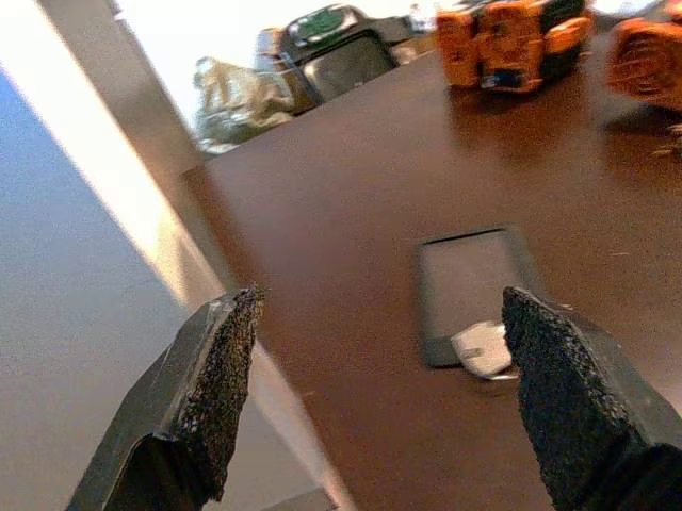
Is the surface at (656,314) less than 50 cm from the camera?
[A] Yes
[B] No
A
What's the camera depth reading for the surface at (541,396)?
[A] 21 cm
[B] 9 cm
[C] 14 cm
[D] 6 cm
B
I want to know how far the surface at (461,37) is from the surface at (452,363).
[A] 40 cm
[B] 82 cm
A
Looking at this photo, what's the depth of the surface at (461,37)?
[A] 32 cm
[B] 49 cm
B
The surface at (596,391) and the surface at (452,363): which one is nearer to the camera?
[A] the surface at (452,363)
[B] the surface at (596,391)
B
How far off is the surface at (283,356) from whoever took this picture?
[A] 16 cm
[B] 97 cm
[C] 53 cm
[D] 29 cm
D
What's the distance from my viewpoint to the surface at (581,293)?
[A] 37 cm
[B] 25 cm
B
